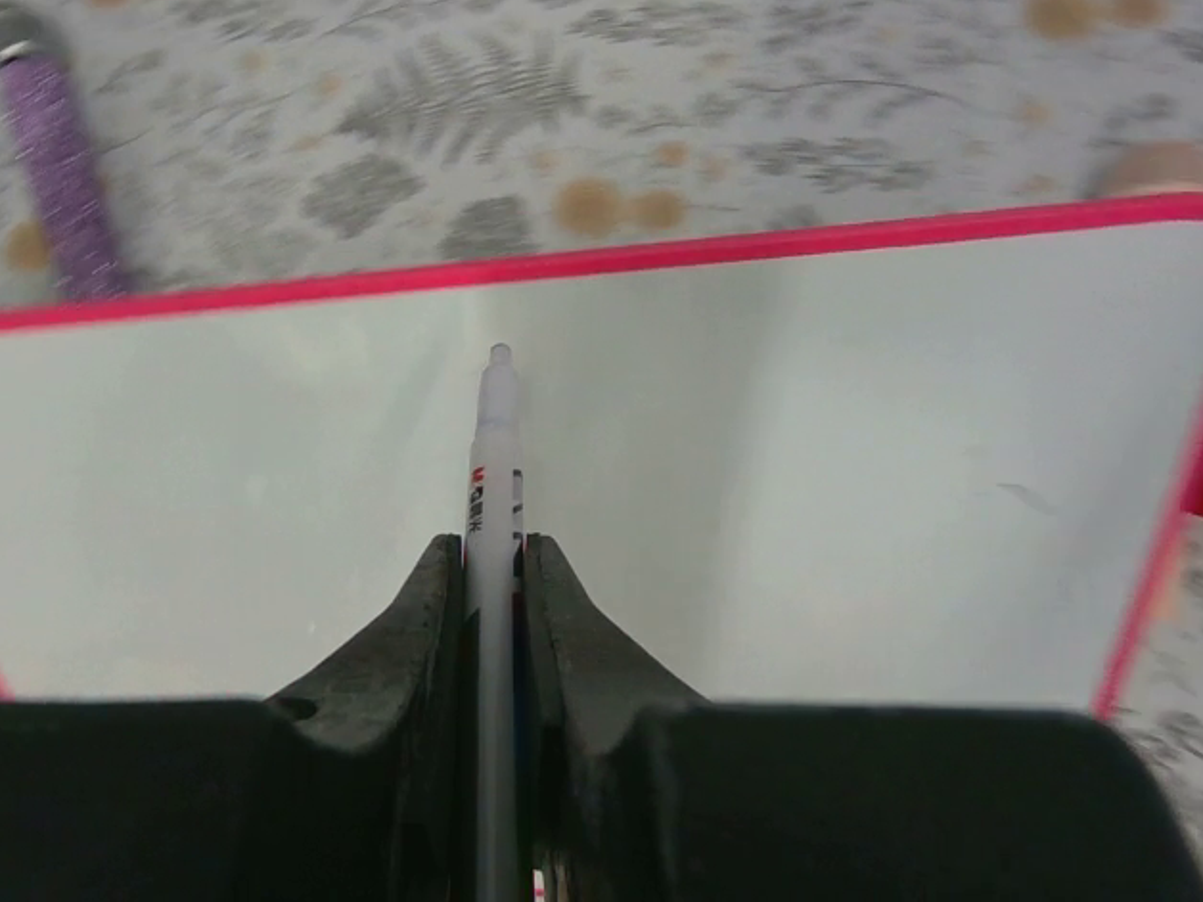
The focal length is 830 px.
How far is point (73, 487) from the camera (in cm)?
26.9
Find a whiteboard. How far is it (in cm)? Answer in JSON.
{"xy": [864, 433], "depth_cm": 22.9}
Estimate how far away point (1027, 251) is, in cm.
20.5
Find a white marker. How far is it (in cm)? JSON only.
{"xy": [493, 541], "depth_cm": 12.8}
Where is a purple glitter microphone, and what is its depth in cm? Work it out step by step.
Location: (14, 33)
Opposite edges: (19, 162), (87, 139)
Apparent size = sqrt((87 - 19)^2 + (162 - 139)^2) = 72 px
Actual size ≈ 4.3 cm
Depth = focal length * actual size / apparent size = 830 * 4.3 / 72 = 49.6 cm
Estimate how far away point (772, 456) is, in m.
0.235
